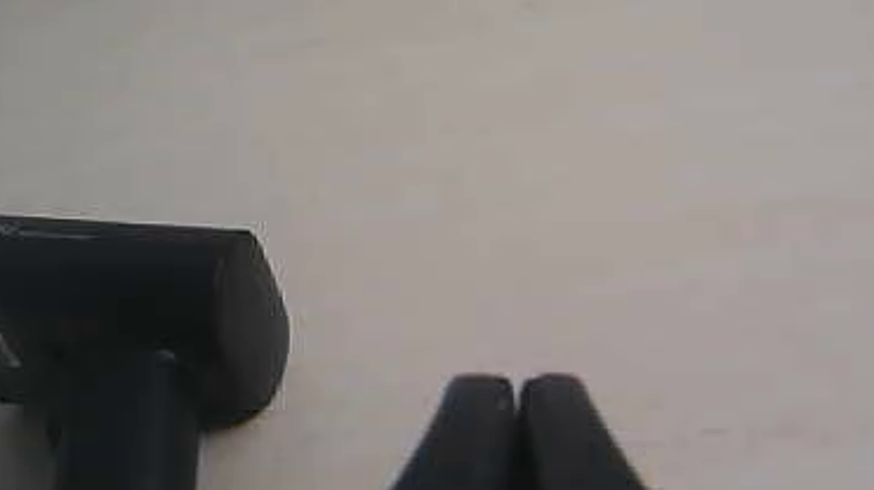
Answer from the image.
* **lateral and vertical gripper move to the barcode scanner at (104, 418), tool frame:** left by 4 inches, down by 4 inches
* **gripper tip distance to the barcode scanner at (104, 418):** 9 inches
